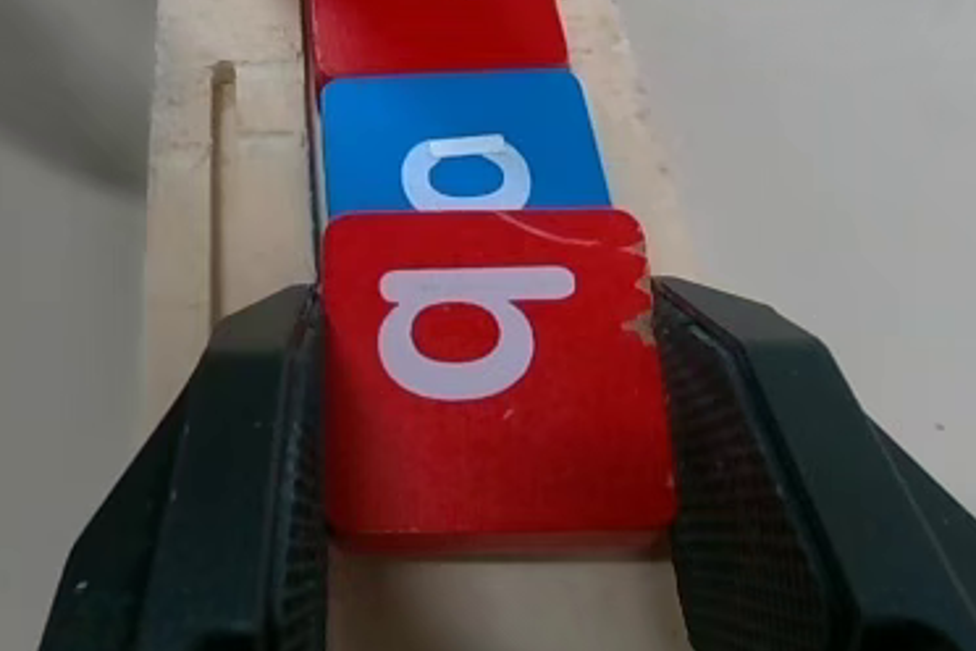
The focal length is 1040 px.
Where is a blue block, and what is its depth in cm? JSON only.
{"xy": [499, 137], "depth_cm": 11.5}
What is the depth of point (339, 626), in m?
0.092
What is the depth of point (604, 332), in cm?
9.1
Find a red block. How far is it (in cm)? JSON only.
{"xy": [494, 418], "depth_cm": 8.6}
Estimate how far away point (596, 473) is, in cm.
8.4
